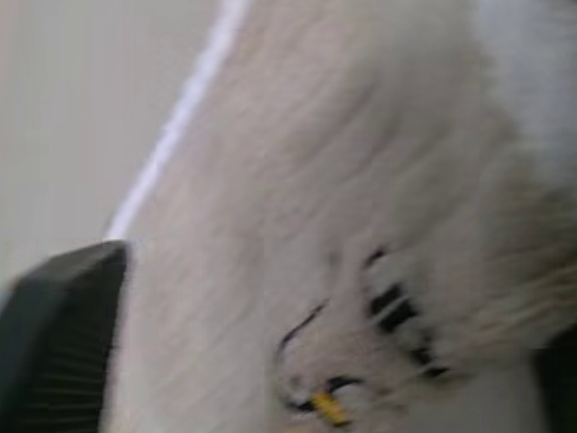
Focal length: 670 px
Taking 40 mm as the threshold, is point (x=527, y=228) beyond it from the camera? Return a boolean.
true
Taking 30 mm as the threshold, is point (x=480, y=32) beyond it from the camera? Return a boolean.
true
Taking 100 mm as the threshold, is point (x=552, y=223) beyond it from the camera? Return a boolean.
false
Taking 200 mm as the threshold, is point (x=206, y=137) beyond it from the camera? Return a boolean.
false
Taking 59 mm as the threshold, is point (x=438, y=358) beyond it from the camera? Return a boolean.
true
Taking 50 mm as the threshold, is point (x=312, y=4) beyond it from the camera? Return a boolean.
true
